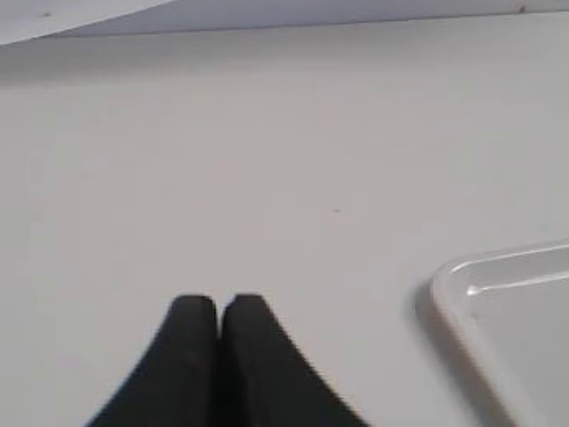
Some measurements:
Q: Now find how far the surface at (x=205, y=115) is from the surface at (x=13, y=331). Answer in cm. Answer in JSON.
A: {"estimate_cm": 22.6}
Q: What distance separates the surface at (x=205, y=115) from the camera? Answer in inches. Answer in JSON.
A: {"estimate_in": 21.9}
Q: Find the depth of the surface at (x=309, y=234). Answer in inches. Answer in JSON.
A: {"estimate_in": 17.6}
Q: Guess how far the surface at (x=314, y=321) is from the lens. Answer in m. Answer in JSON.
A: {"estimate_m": 0.394}
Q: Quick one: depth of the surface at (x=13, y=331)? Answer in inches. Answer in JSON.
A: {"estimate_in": 15.2}
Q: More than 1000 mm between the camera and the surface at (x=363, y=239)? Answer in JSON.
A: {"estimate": false}
